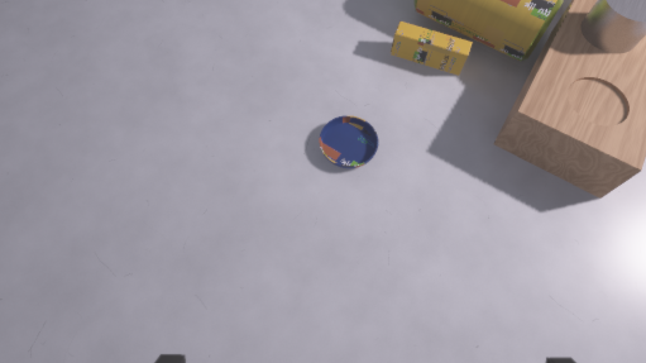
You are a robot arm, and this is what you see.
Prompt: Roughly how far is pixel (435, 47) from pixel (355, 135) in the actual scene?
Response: Around 4.4 inches.

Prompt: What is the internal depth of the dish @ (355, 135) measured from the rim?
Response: Around 0.3 inches.

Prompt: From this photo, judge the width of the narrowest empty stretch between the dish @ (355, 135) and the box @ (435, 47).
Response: Around 3.5 inches.

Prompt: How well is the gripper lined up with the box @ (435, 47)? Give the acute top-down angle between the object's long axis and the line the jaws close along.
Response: Around 21°.

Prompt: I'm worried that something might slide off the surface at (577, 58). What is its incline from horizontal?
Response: Around 0°.

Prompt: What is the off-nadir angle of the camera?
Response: Around 25°.

